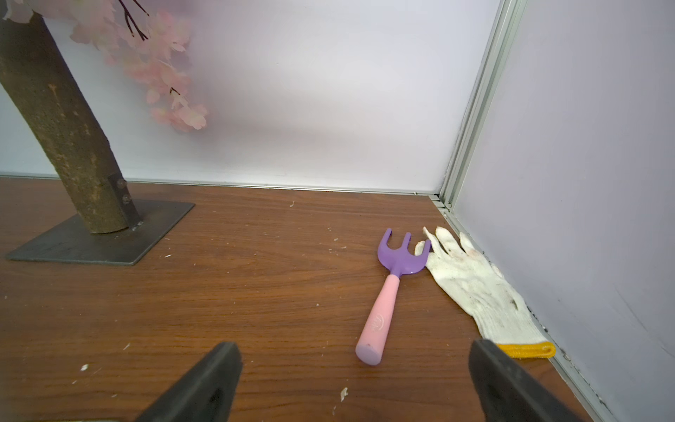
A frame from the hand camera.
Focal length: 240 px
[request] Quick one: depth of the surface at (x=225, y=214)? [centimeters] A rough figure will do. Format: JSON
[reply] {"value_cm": 43}
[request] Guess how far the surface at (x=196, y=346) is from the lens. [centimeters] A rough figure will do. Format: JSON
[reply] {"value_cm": 23}
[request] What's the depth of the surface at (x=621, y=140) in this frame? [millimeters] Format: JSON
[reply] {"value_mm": 273}
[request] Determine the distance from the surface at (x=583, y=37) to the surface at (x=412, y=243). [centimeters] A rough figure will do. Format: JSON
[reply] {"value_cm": 35}
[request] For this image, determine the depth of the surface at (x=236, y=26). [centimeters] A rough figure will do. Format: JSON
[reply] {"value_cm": 40}
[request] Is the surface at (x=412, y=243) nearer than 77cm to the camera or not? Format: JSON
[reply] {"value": true}
